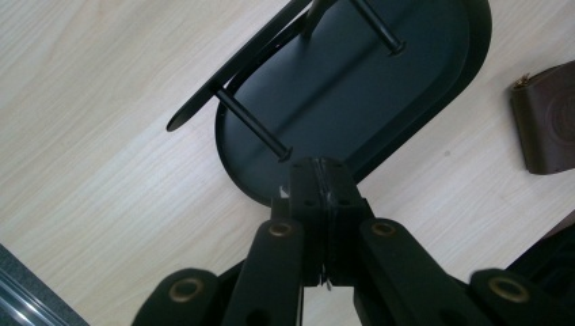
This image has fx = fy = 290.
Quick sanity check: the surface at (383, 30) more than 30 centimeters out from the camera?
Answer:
no
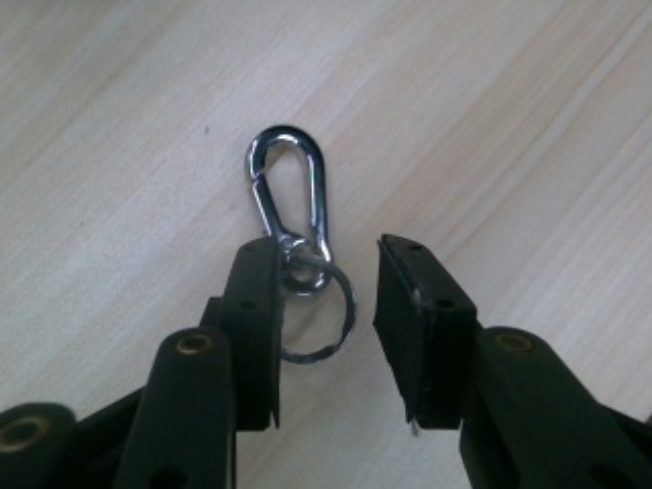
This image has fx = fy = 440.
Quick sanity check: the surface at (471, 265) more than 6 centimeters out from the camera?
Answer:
yes
